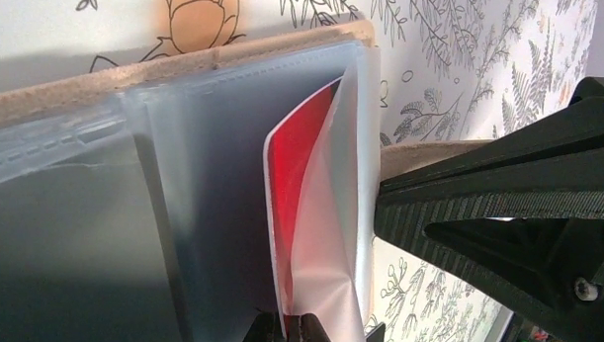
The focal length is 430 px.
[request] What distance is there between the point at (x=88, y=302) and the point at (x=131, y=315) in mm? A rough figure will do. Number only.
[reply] 10
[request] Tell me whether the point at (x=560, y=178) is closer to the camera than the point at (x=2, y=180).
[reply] Nope.
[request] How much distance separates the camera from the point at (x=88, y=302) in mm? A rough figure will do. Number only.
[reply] 69
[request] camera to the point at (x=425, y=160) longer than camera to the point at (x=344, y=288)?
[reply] Yep.
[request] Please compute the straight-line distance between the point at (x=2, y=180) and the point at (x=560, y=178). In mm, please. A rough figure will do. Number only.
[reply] 125
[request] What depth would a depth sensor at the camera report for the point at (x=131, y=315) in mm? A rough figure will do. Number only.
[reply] 77
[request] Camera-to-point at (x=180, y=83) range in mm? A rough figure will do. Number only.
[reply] 77
